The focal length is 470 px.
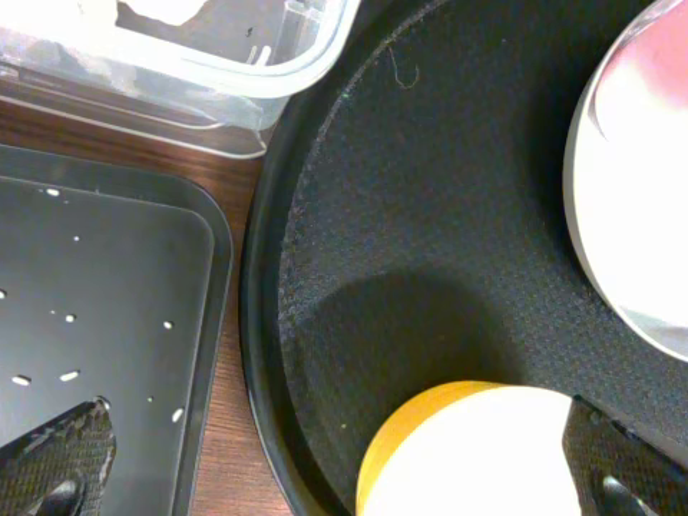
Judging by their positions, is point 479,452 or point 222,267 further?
point 222,267

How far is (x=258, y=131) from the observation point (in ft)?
0.642

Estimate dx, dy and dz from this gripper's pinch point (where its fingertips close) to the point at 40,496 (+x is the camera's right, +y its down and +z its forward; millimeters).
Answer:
(-47, 4, -22)

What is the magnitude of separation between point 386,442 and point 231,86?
5.91 inches

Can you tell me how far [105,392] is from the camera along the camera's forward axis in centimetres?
19.2

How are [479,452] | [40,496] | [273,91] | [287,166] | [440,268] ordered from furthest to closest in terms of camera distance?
[440,268] > [287,166] > [479,452] > [273,91] > [40,496]

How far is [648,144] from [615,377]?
4.71 inches

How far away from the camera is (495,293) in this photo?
0.224 m

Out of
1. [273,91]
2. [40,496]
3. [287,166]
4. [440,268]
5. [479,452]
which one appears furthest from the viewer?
[440,268]

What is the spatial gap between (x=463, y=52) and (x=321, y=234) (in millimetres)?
107

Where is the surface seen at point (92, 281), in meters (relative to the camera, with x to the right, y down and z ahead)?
(-0.103, 0.010, 0.189)

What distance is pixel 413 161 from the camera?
21.3 cm

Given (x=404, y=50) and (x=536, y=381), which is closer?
(x=404, y=50)

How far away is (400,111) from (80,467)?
180 millimetres

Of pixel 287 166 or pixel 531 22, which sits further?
pixel 531 22

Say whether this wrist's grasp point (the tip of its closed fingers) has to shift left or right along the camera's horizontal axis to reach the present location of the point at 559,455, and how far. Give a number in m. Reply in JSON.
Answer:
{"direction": "right", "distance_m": 0.083}

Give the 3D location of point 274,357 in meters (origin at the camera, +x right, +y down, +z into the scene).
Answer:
(-0.030, 0.043, 0.203)

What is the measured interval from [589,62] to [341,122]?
0.128 metres

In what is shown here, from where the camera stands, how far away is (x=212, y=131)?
0.195 metres

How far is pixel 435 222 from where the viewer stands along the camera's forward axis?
216mm

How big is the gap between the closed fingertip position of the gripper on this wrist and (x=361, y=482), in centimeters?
11.2

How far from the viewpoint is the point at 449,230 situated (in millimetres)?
218

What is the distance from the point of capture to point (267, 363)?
19.9 cm

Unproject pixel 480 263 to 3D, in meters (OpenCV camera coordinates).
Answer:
(0.065, 0.002, 0.222)

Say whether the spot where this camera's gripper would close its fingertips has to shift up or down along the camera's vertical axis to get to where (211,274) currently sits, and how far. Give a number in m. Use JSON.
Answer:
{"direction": "up", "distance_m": 0.027}

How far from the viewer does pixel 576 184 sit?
20.9 cm

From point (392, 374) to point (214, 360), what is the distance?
8.0cm
